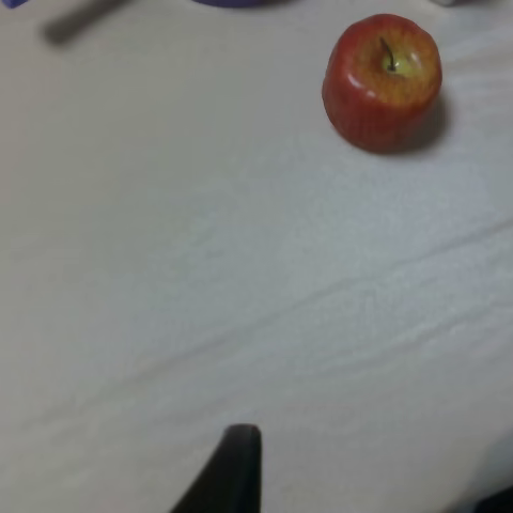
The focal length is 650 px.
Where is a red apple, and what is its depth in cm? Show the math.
Location: (382, 80)
Edge pixels: (348, 142), (413, 22)
Size in pixels = √((413 − 348)² + (142 − 22)²) = 136 px
Actual size ≈ 8.3 cm
Depth = focal length × actual size / size in pixels = 650 × 8.3 / 136 = 39.7 cm
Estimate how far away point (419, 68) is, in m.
0.387
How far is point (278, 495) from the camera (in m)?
0.375
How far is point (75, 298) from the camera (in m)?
0.394
